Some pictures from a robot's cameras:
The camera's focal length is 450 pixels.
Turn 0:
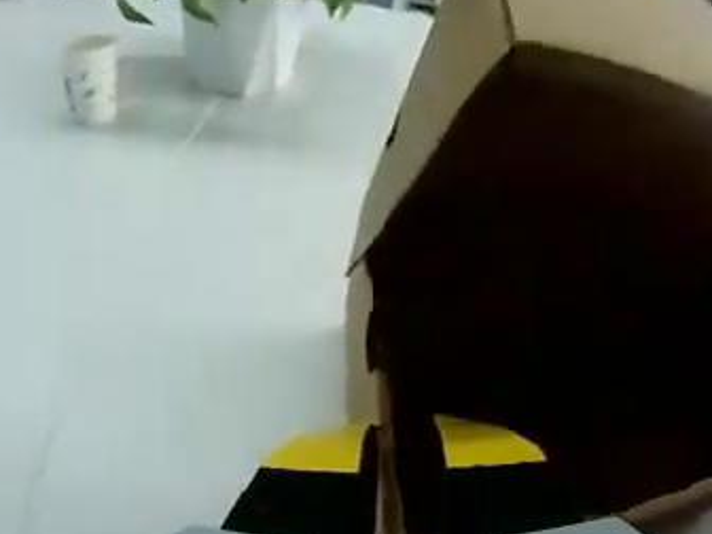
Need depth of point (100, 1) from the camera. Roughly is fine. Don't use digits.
Seventy-nine centimetres
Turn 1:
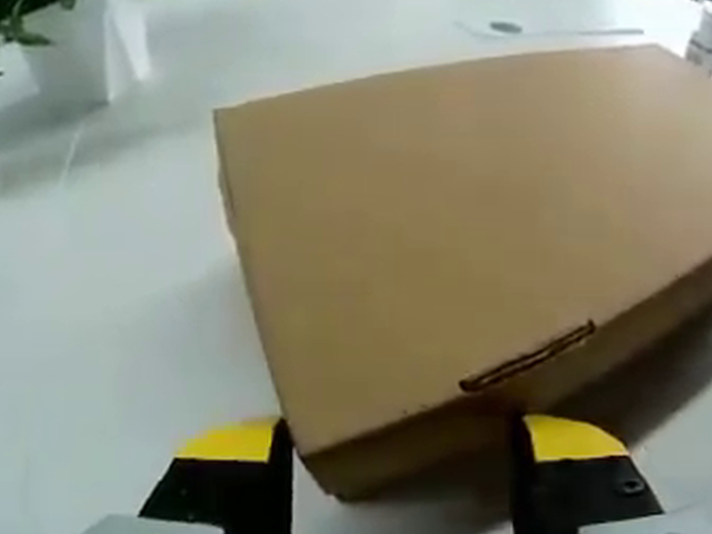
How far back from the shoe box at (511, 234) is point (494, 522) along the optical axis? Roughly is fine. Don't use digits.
Three centimetres
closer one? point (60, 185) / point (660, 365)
Point (660, 365)
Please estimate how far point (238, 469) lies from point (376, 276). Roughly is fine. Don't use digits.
Six centimetres
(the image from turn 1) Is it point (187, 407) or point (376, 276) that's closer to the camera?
Point (376, 276)
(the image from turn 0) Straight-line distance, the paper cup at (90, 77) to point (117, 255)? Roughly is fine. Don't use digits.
Twenty-one centimetres
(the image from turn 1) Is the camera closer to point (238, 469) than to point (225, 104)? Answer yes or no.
Yes
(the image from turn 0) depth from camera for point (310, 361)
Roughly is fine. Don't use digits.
Twenty-six centimetres
